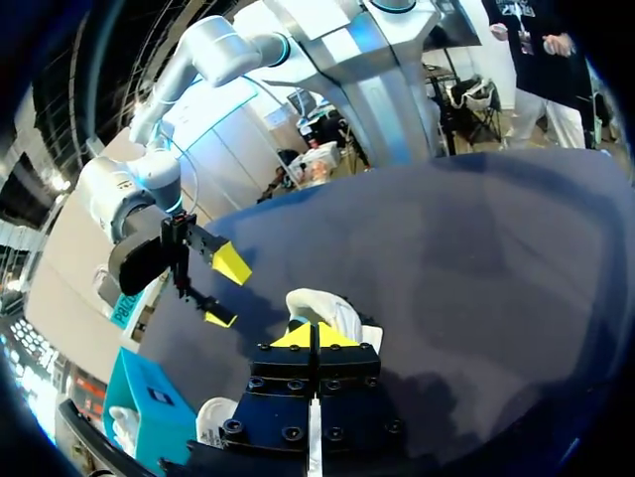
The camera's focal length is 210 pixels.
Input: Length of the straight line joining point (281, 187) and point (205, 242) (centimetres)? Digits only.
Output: 270.4
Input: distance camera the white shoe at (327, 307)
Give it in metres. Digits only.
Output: 0.184
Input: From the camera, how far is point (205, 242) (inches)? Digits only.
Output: 7.4
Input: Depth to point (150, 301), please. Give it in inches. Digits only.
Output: 46.9
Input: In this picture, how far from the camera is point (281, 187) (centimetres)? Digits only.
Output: 275.6
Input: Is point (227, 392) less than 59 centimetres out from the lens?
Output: Yes.
